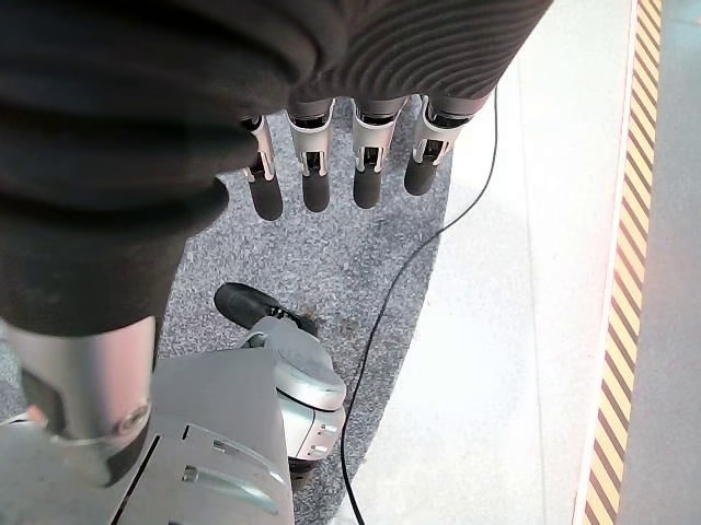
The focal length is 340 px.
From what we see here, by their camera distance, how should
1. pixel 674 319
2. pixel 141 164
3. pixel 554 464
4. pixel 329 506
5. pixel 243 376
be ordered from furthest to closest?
pixel 674 319 > pixel 554 464 > pixel 329 506 > pixel 243 376 > pixel 141 164

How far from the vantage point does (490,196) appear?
0.787 m

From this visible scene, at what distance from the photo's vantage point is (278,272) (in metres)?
0.653

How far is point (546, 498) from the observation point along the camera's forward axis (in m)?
0.715

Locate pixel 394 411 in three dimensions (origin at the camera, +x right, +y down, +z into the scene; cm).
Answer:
(11.3, 24.9, 66.6)

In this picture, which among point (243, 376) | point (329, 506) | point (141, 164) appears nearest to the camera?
point (141, 164)

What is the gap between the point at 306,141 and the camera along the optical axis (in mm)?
138

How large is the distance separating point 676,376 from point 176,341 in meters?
1.116

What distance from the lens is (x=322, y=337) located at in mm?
652

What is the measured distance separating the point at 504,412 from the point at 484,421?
0.049 m

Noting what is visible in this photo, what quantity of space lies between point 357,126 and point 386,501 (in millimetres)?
689

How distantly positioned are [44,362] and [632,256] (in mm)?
1115

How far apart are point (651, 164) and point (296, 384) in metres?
1.145

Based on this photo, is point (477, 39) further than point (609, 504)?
No

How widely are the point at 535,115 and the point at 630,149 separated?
0.295 meters

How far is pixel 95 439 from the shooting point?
0.083m

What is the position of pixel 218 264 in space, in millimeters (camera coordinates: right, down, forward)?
(-213, -32, 632)

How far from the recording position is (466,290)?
2.415 ft

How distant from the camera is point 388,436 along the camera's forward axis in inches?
25.90

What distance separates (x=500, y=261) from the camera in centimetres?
76.7

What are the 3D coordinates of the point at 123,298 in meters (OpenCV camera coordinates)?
(-0.038, 0.003, 0.062)

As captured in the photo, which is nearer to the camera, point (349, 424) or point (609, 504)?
point (349, 424)

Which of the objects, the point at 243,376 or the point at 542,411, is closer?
the point at 243,376
